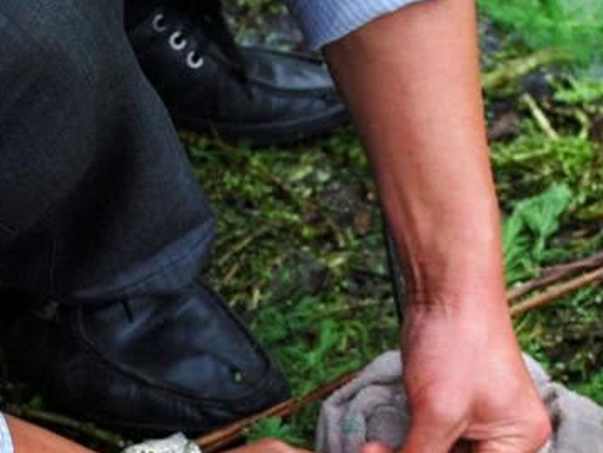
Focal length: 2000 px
<question>Checking: how far is the black leather shoe @ column 147, row 364 from my camera right now? No need to be exact.</question>
<answer>From where the picture was taken, the black leather shoe @ column 147, row 364 is about 1.17 m away.</answer>
<question>The stick @ column 342, row 379 is how far from the camera? No need to be exact.</question>
<answer>Measured from the camera, the stick @ column 342, row 379 is 1.18 m away.</answer>
<question>Estimate how far from the lens pixel column 301, row 284 is. No need to be exact.</question>
<answer>The estimated depth of pixel column 301, row 284 from the camera is 1.28 m.</answer>
<question>At what distance from the camera does pixel column 49, row 112 appear? No need to be exact.</question>
<answer>In this image, the depth of pixel column 49, row 112 is roughly 1.00 m.</answer>
<question>I'm checking: pixel column 193, row 420 further than 2 m from the camera?</question>
<answer>no</answer>
<question>Estimate the distance between the camera and pixel column 358, row 325. No need to be exact.</question>
<answer>The z-distance from the camera to pixel column 358, row 325 is 1.25 m.</answer>
